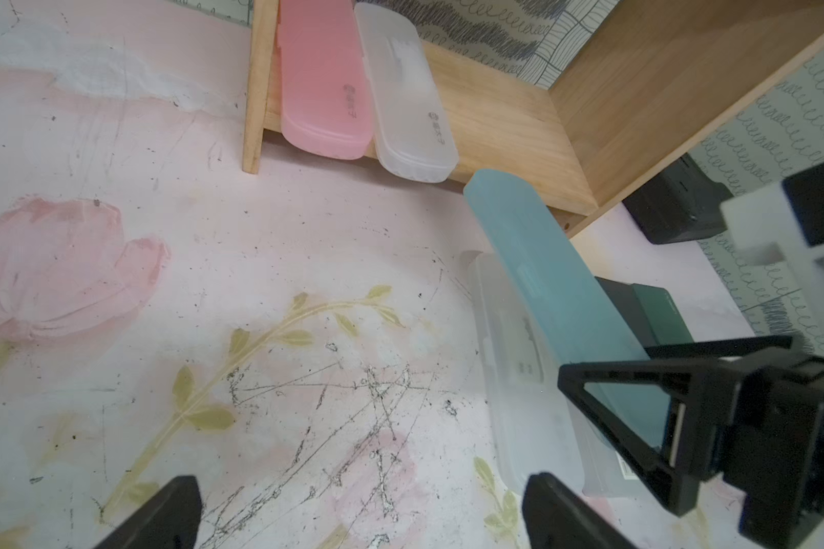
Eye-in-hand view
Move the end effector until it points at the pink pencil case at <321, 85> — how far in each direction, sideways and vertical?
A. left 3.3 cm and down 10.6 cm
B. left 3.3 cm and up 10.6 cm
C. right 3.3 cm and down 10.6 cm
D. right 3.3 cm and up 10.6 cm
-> B
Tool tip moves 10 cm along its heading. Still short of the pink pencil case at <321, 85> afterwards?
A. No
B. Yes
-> B
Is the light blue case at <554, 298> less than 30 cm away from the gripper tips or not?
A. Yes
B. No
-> A
